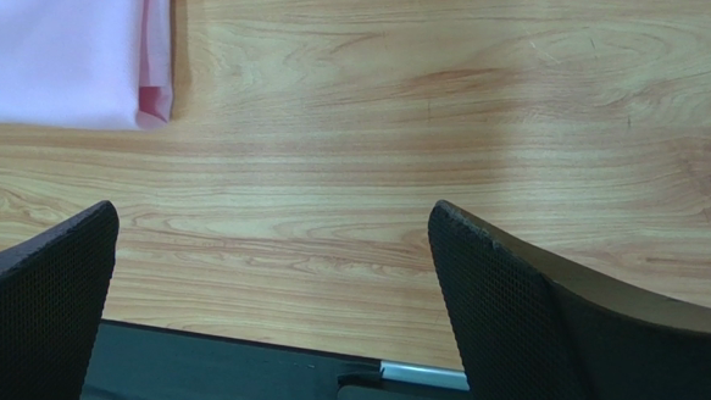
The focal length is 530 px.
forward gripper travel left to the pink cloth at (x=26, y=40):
7.2 in
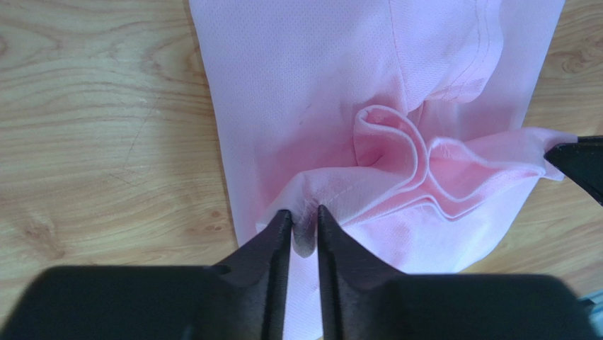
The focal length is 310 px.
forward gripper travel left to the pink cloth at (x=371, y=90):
2.4 in
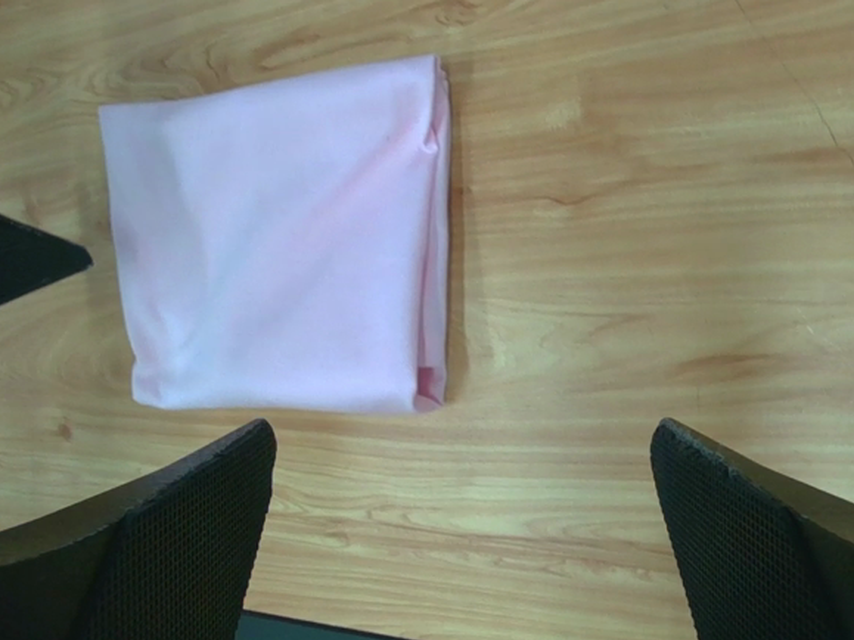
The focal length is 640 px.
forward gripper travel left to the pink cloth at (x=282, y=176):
8.8 in
